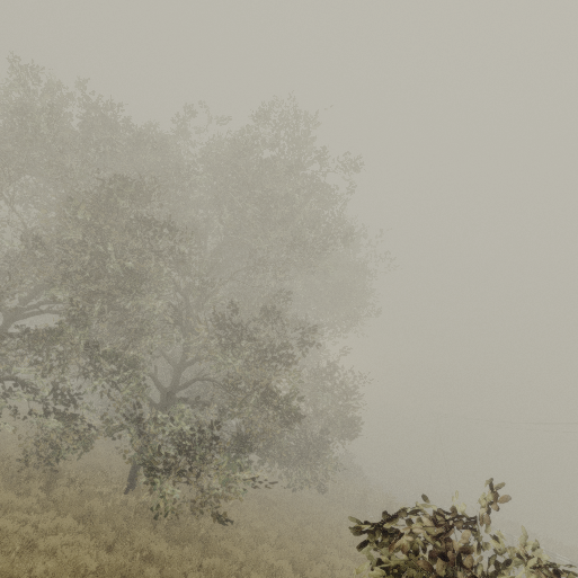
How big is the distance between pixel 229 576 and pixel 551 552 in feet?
89.1

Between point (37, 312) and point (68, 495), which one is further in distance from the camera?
point (37, 312)

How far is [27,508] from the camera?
10036 millimetres

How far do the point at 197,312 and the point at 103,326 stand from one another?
4.17m

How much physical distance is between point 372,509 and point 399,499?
14815 mm

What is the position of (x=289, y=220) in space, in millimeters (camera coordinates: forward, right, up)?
(15457, -9, 3012)

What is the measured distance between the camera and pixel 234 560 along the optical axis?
33.6 feet

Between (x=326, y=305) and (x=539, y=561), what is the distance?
2132 centimetres

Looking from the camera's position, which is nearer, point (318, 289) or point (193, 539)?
point (193, 539)

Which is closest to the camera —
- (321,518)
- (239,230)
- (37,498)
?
(37,498)

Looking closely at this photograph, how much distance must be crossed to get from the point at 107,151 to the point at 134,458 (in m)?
10.7

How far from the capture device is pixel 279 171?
14503mm

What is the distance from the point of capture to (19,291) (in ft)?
46.3

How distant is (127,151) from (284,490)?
22.4 meters

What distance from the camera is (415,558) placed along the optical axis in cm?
422

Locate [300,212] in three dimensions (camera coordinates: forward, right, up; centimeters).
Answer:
(1497, 46, 325)

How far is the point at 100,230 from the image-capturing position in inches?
452

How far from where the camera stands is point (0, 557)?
23.4 ft

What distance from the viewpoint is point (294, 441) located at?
1987 cm

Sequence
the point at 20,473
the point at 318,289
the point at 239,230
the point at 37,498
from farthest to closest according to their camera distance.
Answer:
the point at 318,289
the point at 239,230
the point at 20,473
the point at 37,498

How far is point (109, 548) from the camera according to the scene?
956 centimetres
